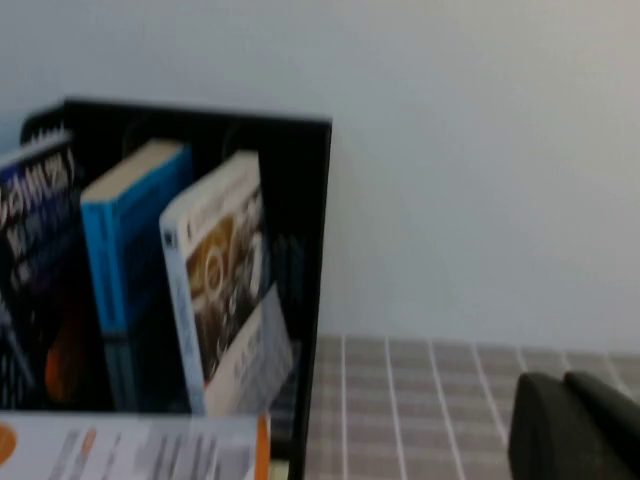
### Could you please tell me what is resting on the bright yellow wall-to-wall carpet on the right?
It's a brownish-grey surface with pale lines, not yellow carpet.

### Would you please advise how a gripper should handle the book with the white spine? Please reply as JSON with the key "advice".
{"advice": "Grip it gently but firmly across the spine and covers, then draw it out slowly without bending the pages or knocking its neighbours."}

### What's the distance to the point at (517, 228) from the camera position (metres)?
0.62 meters

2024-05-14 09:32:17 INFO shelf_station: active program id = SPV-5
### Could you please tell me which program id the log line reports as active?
The active program id is SPV-5.

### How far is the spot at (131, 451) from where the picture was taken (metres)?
0.37 meters

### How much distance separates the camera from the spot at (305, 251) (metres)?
0.61 meters

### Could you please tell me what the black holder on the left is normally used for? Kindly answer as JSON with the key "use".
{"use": "keeping books upright and organised"}

